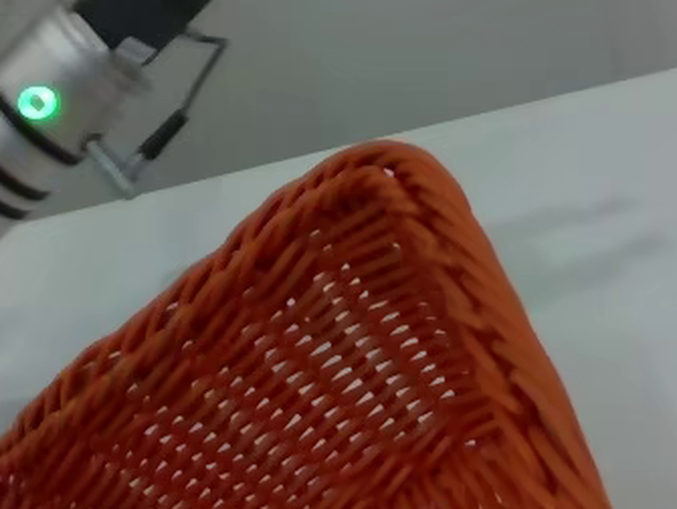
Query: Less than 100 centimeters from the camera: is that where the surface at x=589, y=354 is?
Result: Yep
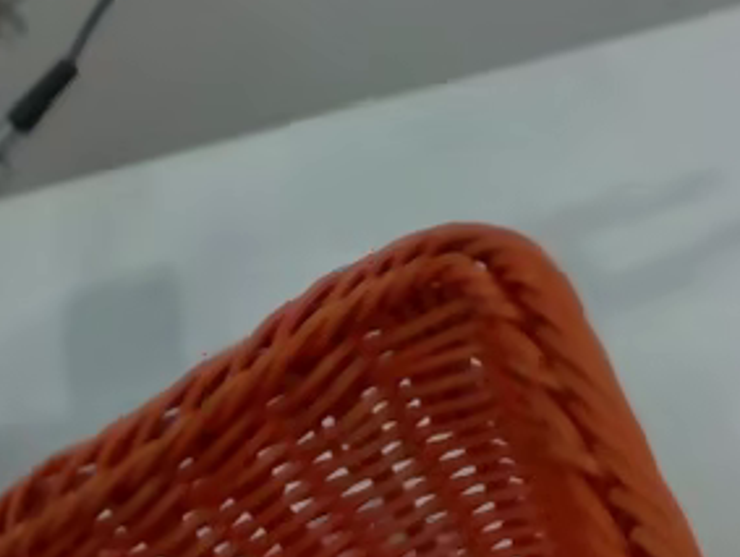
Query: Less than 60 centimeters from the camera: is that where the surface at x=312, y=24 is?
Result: Nope
